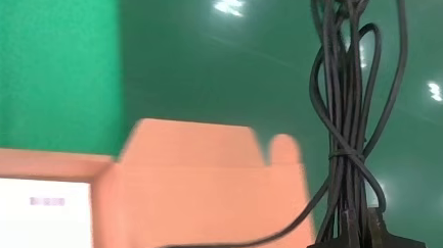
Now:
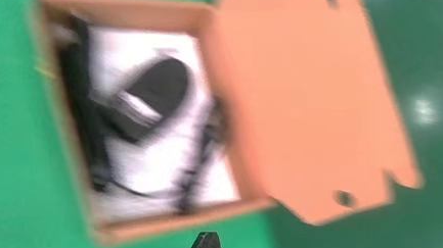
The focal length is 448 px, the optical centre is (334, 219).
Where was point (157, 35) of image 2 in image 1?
[37, 176]
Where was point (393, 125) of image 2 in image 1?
out of view
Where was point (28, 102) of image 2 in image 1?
out of view
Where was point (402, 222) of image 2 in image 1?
out of view
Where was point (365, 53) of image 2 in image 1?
[297, 204]
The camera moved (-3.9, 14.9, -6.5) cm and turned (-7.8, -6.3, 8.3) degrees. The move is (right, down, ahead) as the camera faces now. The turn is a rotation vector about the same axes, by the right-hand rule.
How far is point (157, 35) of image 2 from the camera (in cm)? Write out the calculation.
In image 1: (37, 176)
Lens distortion: small
Corrected for the turn = (37, 176) rotated by (7.8, 6.3, -8.3) degrees = (92, 156)
Parallax in y = 156 - 35 = 121 px
Pixels from centre = 156 - 219 = -63 px
Depth = (focal length * move down - pixels from centre * move ahead) / parallax = (448 * 14.9 - (-63) * (-6.5)) / 121 = (6675.2 - 409.5) / 121 = 6265.7 / 121 = 51.8 cm
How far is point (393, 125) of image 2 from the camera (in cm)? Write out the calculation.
In image 1: out of view, so can't triangulate
Depth ≈ 67.6 cm
